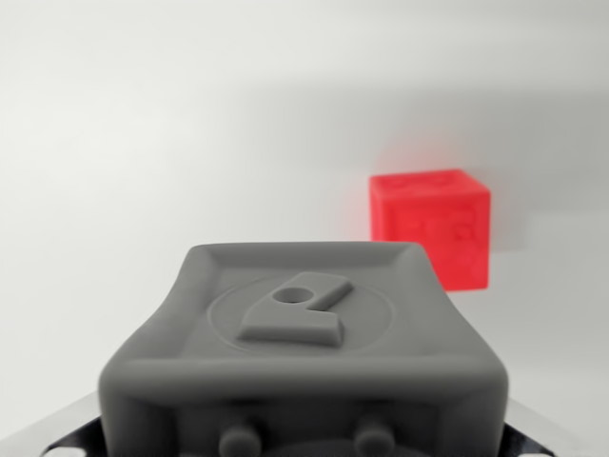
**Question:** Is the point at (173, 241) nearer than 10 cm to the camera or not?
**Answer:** no

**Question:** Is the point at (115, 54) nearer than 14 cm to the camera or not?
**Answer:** no

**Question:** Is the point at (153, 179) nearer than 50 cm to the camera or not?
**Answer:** yes

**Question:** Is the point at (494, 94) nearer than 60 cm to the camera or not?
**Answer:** yes

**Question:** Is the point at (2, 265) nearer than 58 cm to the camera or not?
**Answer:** yes

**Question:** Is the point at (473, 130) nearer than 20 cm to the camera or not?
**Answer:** no

